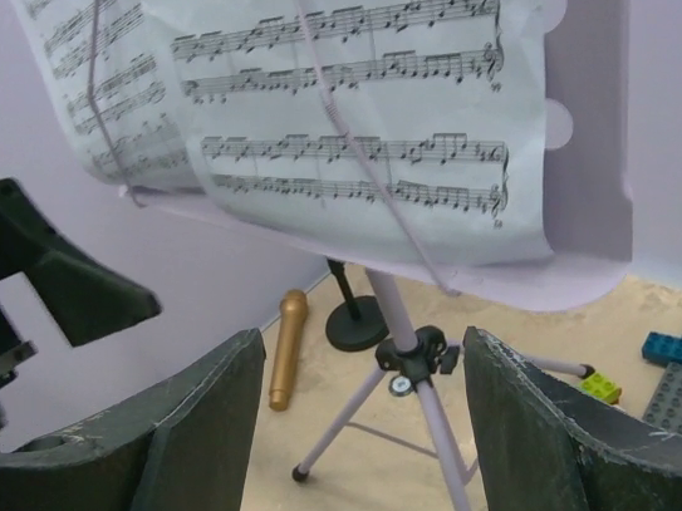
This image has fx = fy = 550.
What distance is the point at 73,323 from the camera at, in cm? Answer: around 29.8 centimeters
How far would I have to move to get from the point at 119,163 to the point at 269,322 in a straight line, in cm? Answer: around 63.5 centimeters
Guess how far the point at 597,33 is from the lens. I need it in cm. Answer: around 16.5 centimeters
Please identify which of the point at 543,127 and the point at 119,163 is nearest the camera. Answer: the point at 543,127
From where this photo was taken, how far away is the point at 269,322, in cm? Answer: around 100.4 centimeters
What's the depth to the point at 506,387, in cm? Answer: around 10.0 centimeters
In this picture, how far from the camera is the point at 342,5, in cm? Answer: around 21.6 centimeters
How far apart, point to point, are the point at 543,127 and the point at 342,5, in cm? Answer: around 9.2 centimeters
